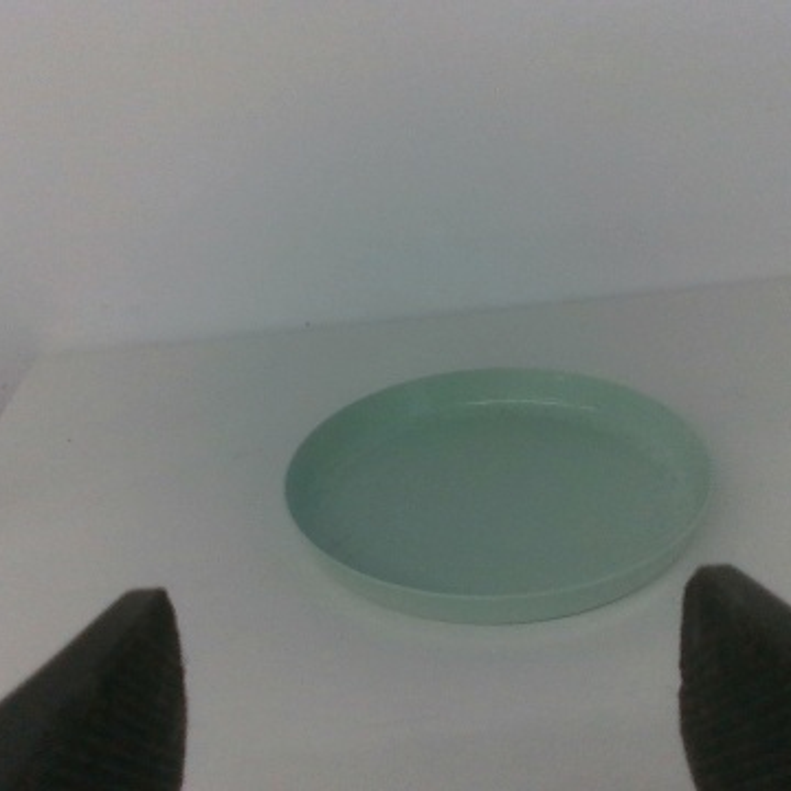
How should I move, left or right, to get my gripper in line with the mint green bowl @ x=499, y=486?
right

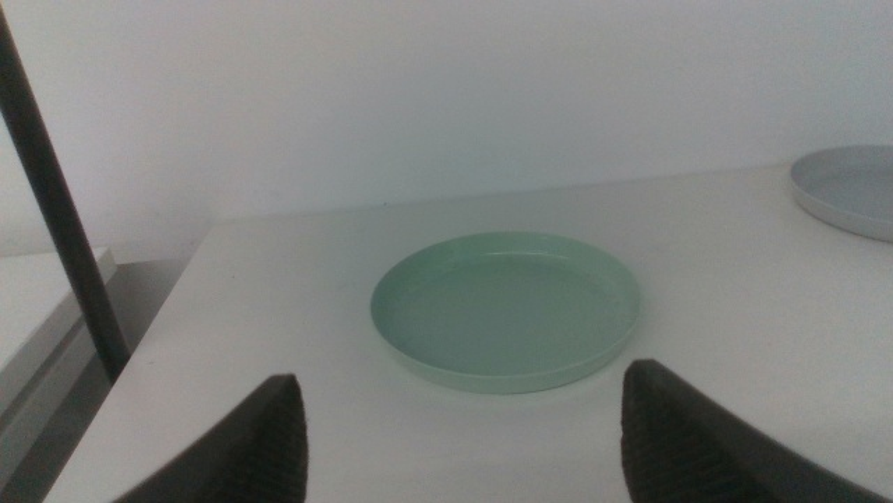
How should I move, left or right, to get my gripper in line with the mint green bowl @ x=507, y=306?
right

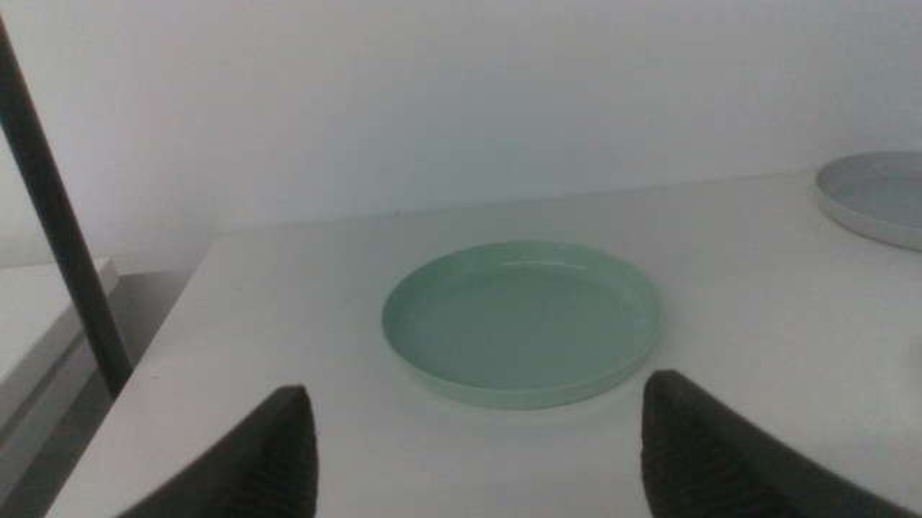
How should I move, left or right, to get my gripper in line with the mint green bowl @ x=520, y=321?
right

